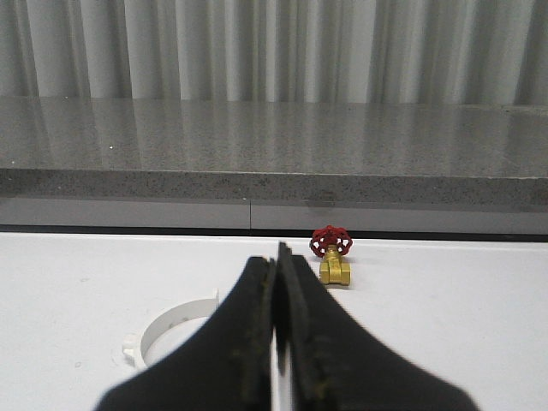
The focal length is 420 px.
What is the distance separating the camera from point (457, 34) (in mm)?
1040

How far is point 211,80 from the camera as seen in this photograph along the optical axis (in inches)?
44.27

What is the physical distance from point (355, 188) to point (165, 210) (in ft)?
0.869

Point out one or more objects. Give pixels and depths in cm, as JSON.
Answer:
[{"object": "white table", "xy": [445, 325], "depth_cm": 41.8}, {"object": "brass valve", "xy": [334, 268], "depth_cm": 47.6}]

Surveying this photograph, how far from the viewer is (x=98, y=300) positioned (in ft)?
1.489

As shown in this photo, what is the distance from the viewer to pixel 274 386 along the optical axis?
234mm

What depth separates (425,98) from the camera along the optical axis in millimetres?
1115

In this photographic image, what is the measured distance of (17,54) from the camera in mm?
1122

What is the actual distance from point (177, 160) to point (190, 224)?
3.70 inches

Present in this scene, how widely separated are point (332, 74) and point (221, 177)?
0.649 metres

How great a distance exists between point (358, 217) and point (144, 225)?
0.304 meters

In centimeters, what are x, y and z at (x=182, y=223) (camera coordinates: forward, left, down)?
(60.0, 13.1, 5.3)

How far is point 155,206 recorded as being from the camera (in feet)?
1.930

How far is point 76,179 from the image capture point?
0.572 m

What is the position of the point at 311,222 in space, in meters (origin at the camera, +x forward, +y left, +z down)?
(0.592, -0.052, 0.050)

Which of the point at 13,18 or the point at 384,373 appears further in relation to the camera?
the point at 13,18

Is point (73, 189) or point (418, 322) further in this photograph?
point (73, 189)

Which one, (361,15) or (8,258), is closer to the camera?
(8,258)
